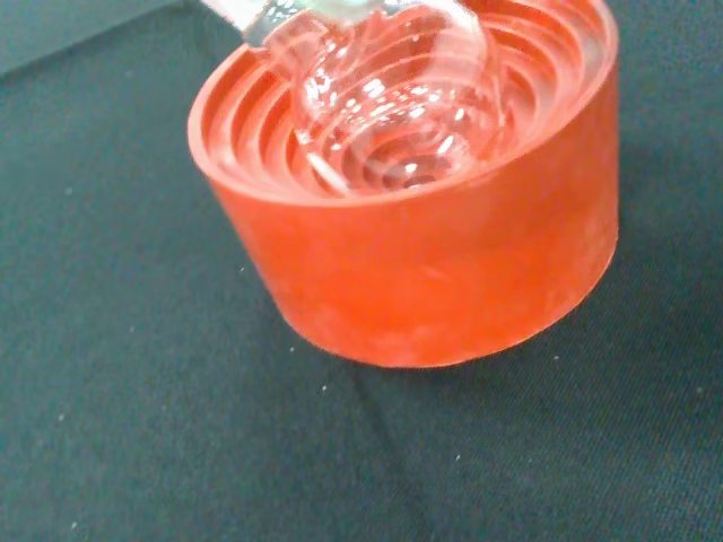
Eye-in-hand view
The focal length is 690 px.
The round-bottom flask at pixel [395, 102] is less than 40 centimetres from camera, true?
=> Yes
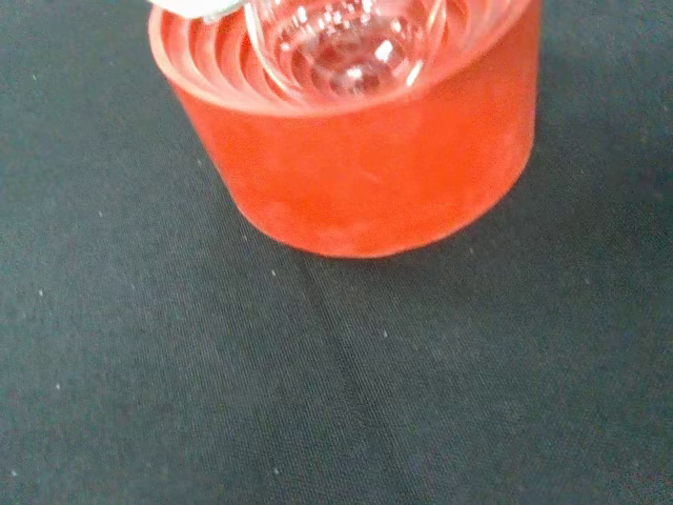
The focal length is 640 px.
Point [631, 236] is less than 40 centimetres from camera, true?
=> Yes
